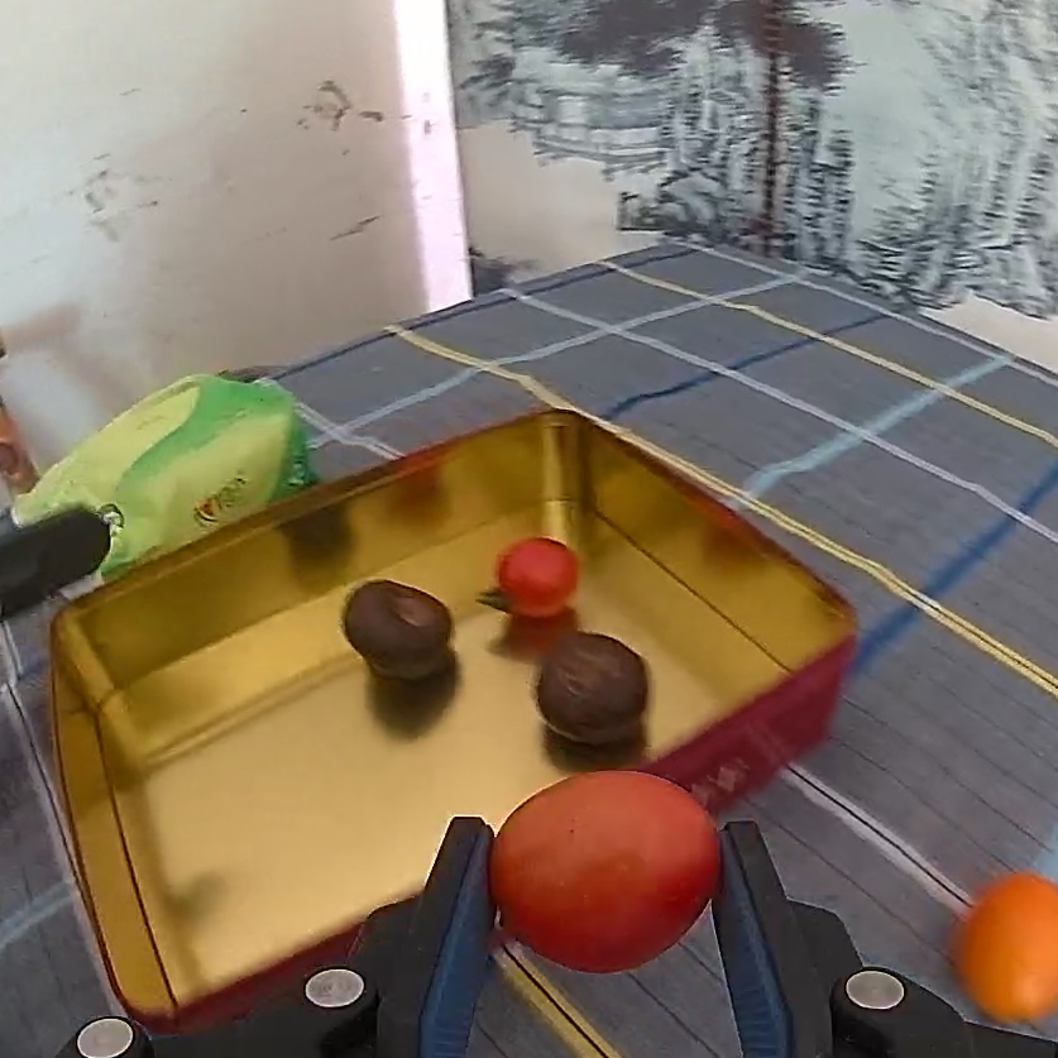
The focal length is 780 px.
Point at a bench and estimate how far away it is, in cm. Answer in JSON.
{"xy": [1040, 541], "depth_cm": 35.0}
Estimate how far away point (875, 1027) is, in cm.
7.1
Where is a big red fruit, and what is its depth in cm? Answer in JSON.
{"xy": [604, 885], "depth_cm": 10.4}
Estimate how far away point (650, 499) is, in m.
0.312
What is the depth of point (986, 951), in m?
0.176
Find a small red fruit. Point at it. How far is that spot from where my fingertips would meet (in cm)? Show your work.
Where the fingertips would meet: at (605, 853), depth ≈ 12.9 cm
Small red fruit: at (537, 577), depth ≈ 28.9 cm
Ahead = object depth - fingertip depth = 28.9 - 12.9 = 16.0 cm
Right of the fingertips ≈ -2.4 cm
Down from the fingertips ≈ -5.9 cm
Total distance = √(ahead² + right² + down²) = √(16.0² + (-2.4)² + (-5.9)²) = 17.2 cm
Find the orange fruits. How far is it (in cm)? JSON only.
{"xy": [1018, 946], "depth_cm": 17.1}
